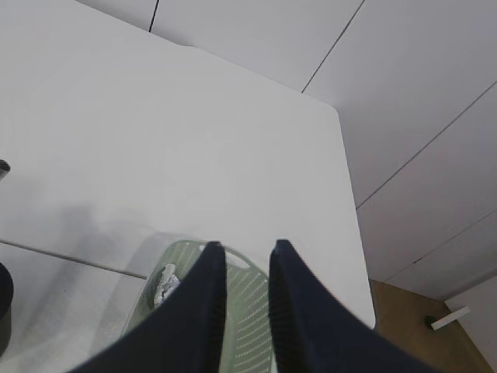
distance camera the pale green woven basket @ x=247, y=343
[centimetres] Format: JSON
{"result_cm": 47}
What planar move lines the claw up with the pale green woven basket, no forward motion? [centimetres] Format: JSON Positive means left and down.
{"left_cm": 0, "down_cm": 31}
